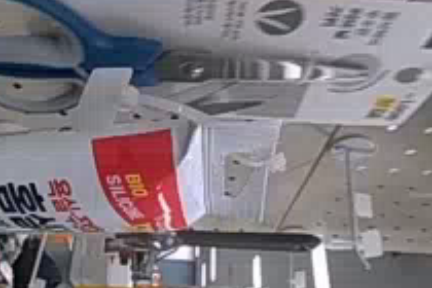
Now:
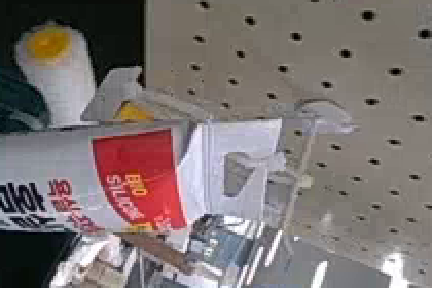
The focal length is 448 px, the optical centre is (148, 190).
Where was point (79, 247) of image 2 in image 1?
out of view
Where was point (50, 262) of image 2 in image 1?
out of view
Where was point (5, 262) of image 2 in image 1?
out of view
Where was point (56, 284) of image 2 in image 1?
out of view
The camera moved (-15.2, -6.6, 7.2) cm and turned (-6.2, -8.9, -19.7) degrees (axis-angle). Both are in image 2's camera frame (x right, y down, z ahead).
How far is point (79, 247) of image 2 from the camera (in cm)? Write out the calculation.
In image 1: out of view, so can't triangulate
Depth by eye: about 133.9 cm
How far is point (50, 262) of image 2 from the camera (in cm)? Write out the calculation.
In image 1: out of view, so can't triangulate
Depth by eye: about 124.3 cm
